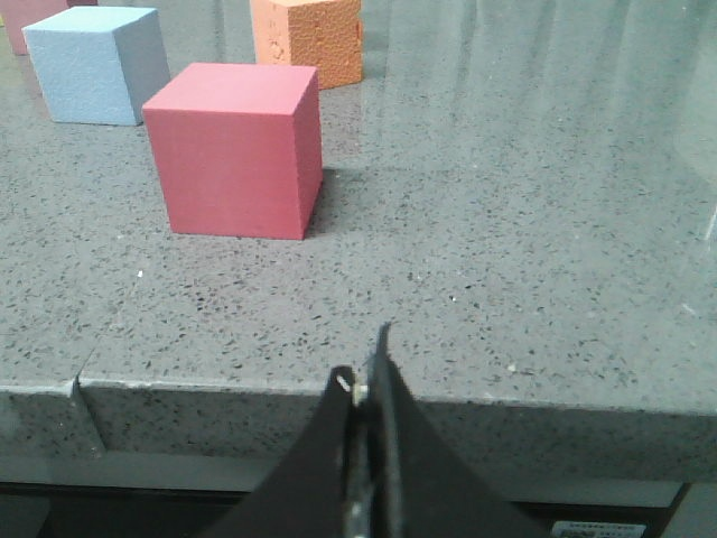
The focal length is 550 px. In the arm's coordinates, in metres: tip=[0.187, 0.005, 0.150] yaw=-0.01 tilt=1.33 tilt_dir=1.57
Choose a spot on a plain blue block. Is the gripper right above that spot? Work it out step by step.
Plain blue block: pixel (92, 62)
Going straight down, the gripper lands at: (377, 530)
Error right in the image ≈ -0.164 m
Error up in the image ≈ 0.271 m
Image right, in the arm's axes = (cos(yaw), sin(yaw)) = (cos(-0.01), sin(-0.01)) = (1.000, -0.010)
Image up, in the arm's axes = (-sin(yaw), cos(yaw)) = (0.010, 1.000)
Move = error right × image right + error up × image up = -0.164 × (1.000, -0.010) + 0.271 × (0.010, 1.000) = (-0.161, 0.273) m
New position = tip + move = (0.187, 0.005) + (-0.161, 0.273) = (0.026, 0.278) m
Length of the move = √((-0.161)² + 0.273²) = 0.317 m
Lined up (within 0.02 m)? 0.317 ≥ 0.02, so no
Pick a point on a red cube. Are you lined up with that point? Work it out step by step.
Red cube: pixel (235, 149)
Going straight down, the gripper lands at: (377, 530)
Error right in the image ≈ -0.052 m
Error up in the image ≈ 0.135 m
Image right, in the arm's axes = (cos(yaw), sin(yaw)) = (cos(-0.01), sin(-0.01)) = (1.000, -0.010)
Image up, in the arm's axes = (-sin(yaw), cos(yaw)) = (0.010, 1.000)
Move = error right × image right + error up × image up = -0.052 × (1.000, -0.010) + 0.135 × (0.010, 1.000) = (-0.051, 0.136) m
New position = tip + move = (0.187, 0.005) + (-0.051, 0.136) = (0.136, 0.141) m
Length of the move = √((-0.051)² + 0.136²) = 0.145 m
Lined up (within 0.02 m)? 0.145 ≥ 0.02, so no
